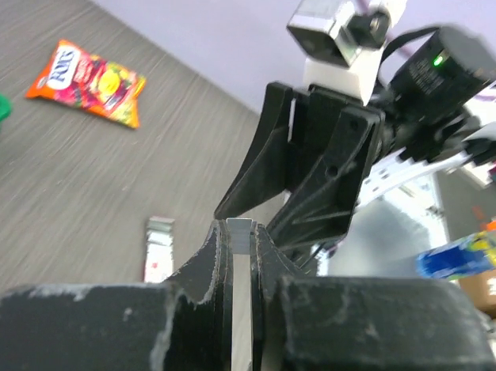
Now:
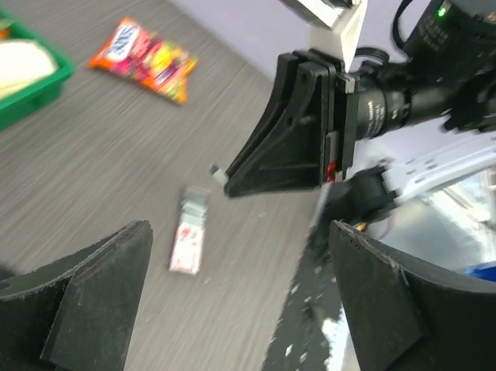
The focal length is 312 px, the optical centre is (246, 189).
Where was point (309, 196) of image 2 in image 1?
[272, 207]
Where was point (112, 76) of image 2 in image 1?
[56, 105]
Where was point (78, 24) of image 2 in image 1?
[9, 48]
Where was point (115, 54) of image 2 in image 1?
[57, 82]
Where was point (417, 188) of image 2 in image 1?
[375, 196]
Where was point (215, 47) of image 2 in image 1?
[164, 61]
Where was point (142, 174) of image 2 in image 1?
[101, 209]
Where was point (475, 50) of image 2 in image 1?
moved
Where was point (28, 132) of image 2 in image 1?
out of view
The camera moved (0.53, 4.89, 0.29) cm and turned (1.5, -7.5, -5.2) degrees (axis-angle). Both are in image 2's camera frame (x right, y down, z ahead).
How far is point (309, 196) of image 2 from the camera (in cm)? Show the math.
In image 1: (272, 207)
Lens distortion: small
With the camera's turn undone = (272, 207) rotated by (-1.5, 7.5, 5.2) degrees = (312, 220)
Disparity in y = 220 − 196 = 24 px
Pixels from centre = 220 − 189 = 31 px
Depth = (focal length × move down − pixels from centre × move ahead) ÷ disparity = (312 × 4.89 − 31 × 0.29) ÷ 24 = (1525.68 − 8.99) ÷ 24 = 1516.69 ÷ 24 = 63.2 cm
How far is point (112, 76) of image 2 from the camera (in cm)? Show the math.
In image 1: (56, 105)
Lens distortion: small
With the camera's turn undone = (56, 105) rotated by (-1.5, 7.5, 5.2) degrees = (116, 105)
Disparity in y = 105 − 76 = 29 px
Pixels from centre = 105 − 189 = -84 px
Depth = (focal length × move down − pixels from centre × move ahead) ÷ disparity = (312 × 4.89 − (-84) × 0.29) ÷ 29 = (1525.68 − (-24.36)) ÷ 29 = 1550.04 ÷ 29 = 53.4 cm
